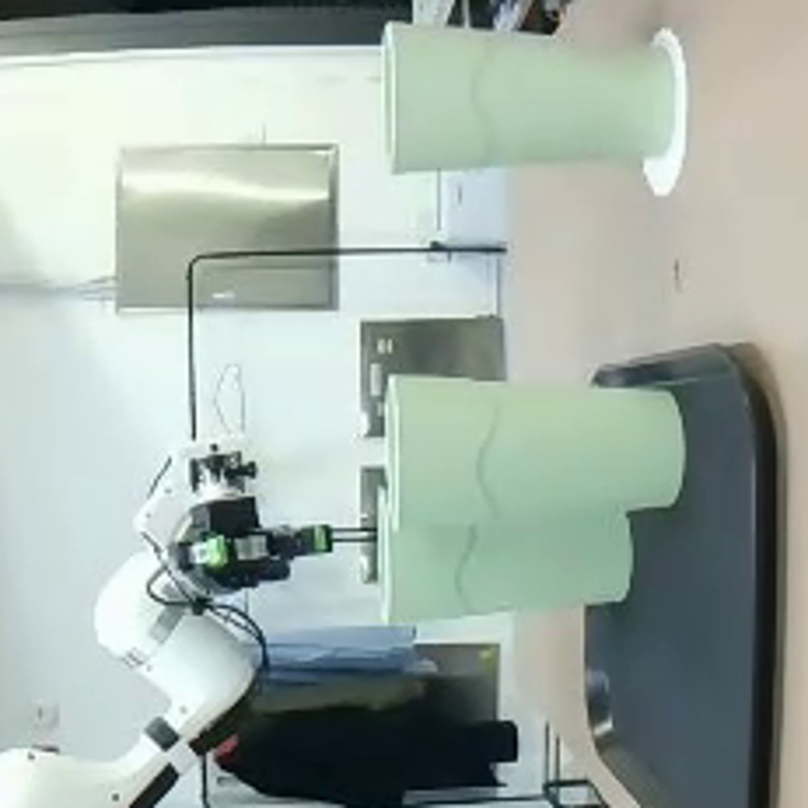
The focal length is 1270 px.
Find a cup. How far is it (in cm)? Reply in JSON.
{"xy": [477, 445], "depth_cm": 65.7}
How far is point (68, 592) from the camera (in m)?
4.410
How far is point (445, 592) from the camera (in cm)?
78.5
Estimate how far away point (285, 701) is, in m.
4.416
